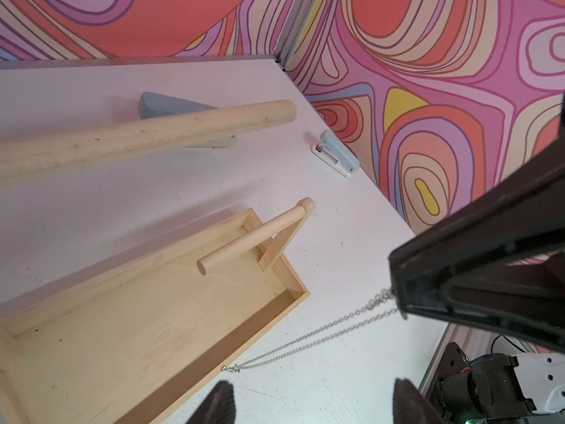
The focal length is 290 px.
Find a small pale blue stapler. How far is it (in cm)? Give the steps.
Location: (333, 152)
Opposite edges: (319, 138), (352, 174)
Apparent size = sqrt((352 - 319)**2 + (174 - 138)**2) = 49 px
Actual size ~ 10.1 cm
Distance from the camera = focal length * actual size / apparent size = 290 * 10.1 / 49 = 59.8 cm
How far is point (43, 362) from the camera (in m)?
0.276
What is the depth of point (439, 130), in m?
0.634
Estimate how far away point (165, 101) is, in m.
0.421
